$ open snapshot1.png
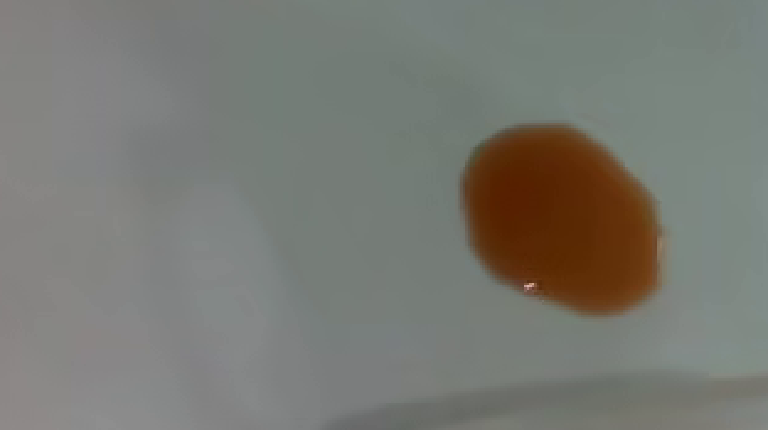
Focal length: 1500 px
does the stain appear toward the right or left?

Right.

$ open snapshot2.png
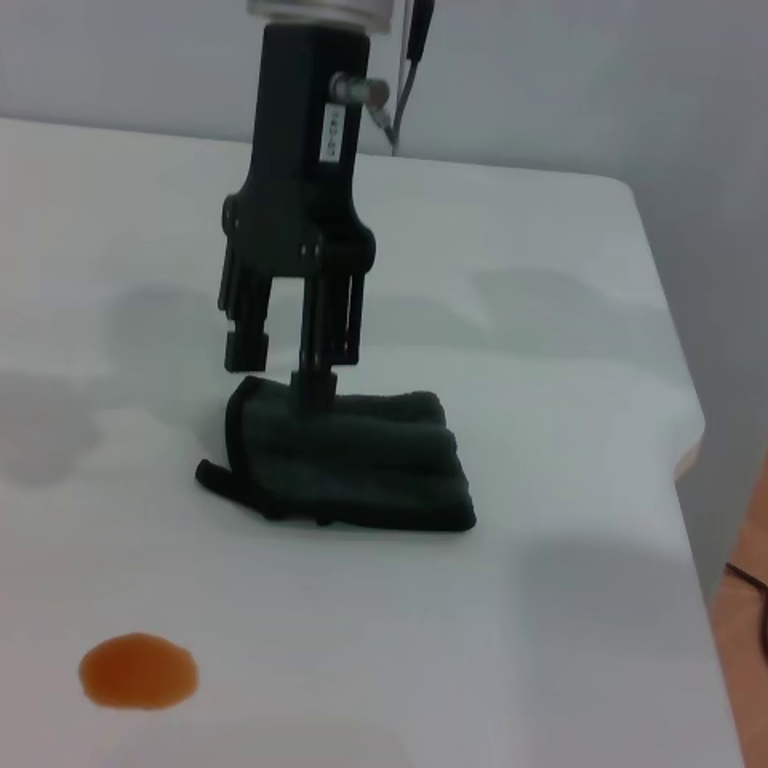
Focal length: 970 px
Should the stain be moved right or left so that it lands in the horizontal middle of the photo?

Right.

